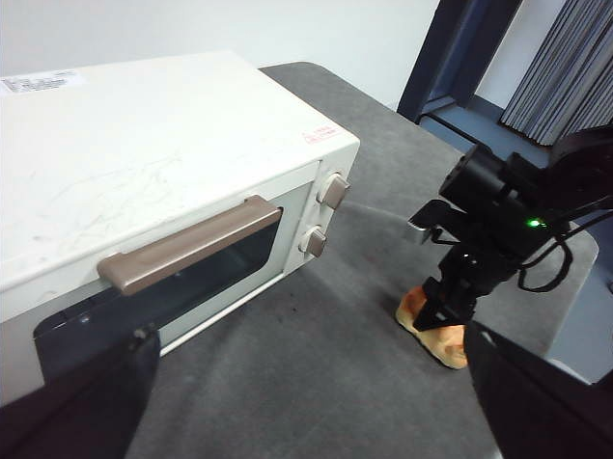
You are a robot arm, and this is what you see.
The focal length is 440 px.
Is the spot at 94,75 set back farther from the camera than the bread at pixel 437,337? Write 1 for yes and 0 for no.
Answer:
0
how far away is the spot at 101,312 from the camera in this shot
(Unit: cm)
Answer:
30.7
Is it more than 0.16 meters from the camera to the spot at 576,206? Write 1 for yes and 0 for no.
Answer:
1
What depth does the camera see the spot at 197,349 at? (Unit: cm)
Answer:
45.5
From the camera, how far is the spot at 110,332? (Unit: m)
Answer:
0.330
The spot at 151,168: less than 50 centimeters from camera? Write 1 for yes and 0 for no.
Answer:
1
